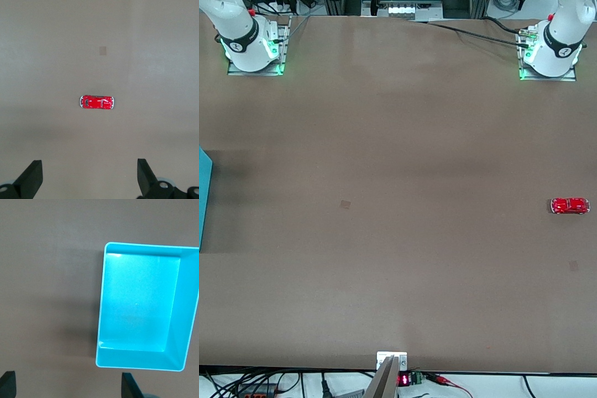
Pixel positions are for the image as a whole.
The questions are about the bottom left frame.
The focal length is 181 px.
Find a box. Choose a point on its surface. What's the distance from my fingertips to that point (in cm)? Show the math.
Where the fingertips would meet: at (70, 377), depth ≈ 16.4 cm
Box: at (192, 311), depth ≈ 46.2 cm
Forward = object depth - fingertip depth = 46.2 - 16.4 = 29.8 cm
Right of the fingertips ≈ 29.6 cm
Down from the fingertips ≈ -6.1 cm
Distance = sqrt(forward^2 + right^2 + down^2) = sqrt(29.8^2 + 29.6^2 + (-6.1)^2) = 42.4 cm
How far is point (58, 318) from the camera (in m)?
0.565
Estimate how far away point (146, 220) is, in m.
0.500
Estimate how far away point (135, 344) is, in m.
0.580
